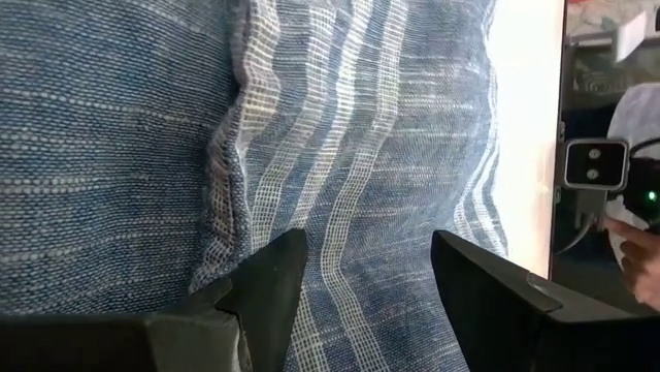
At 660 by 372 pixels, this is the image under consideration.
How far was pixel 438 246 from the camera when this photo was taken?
9.9 centimetres

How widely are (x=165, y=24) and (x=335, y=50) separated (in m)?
0.056

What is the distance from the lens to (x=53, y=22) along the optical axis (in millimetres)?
69

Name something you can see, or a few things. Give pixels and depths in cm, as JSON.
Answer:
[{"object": "shirt", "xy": [360, 207], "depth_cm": 12.8}]

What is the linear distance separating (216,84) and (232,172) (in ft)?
0.084

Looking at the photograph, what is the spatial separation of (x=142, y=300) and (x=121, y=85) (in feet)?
0.172

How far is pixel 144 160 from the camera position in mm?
84

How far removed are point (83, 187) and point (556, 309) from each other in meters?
0.099

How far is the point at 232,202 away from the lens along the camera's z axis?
0.301 ft

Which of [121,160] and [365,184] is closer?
[121,160]

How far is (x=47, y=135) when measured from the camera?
6.9cm

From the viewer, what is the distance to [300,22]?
0.346 ft

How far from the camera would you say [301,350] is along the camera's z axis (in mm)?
100

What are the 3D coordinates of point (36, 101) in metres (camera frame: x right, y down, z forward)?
(-0.061, -0.018, 0.068)

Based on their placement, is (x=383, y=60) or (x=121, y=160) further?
(x=383, y=60)

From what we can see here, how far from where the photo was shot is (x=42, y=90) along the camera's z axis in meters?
0.068

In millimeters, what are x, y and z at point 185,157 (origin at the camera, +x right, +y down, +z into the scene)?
(-40, -9, 91)
